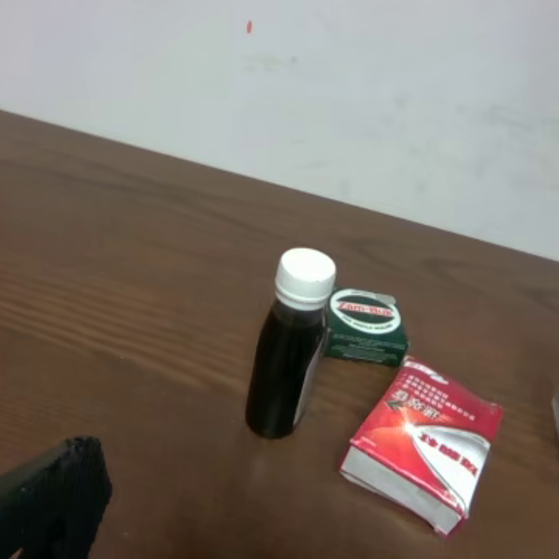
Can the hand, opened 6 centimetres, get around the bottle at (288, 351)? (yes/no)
yes

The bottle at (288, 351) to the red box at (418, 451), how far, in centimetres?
8.9 centimetres

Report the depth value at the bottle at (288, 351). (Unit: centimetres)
26.7 centimetres

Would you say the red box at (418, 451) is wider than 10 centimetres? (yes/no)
no

